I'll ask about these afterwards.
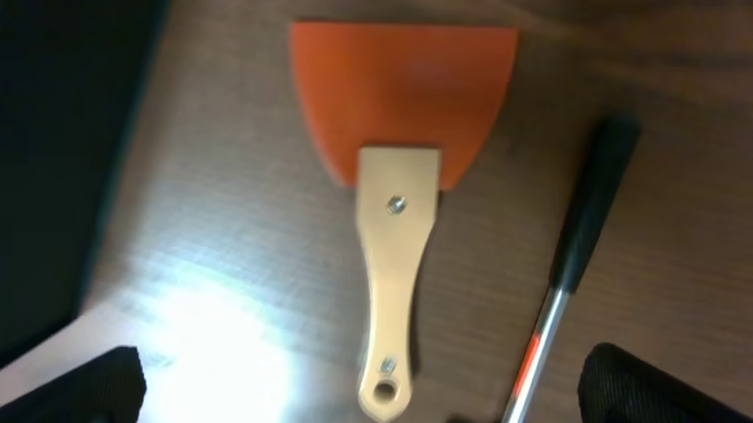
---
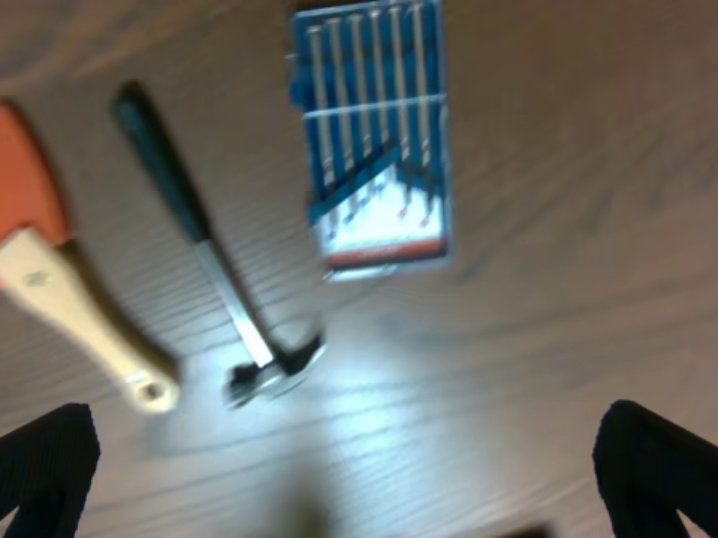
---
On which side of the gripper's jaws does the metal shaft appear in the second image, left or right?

Left.

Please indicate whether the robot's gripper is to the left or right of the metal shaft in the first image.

Left.

